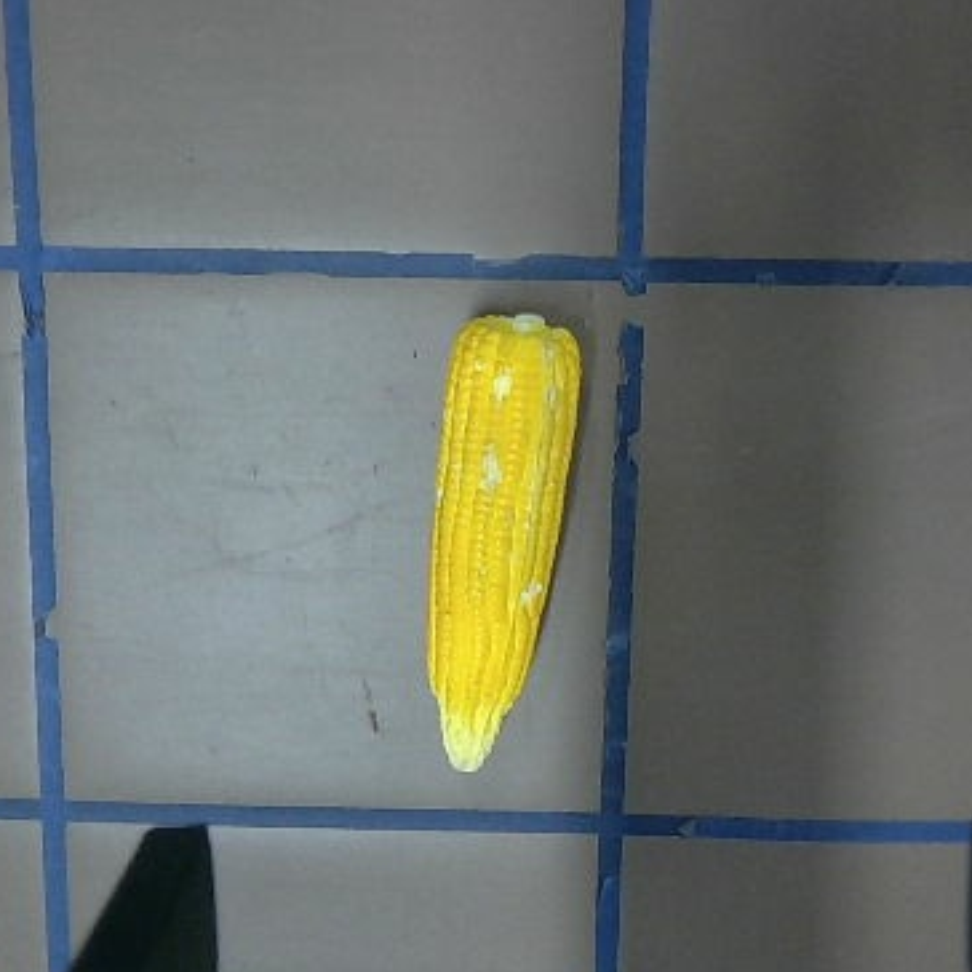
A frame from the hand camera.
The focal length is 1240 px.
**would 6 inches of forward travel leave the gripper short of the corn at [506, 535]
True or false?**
True

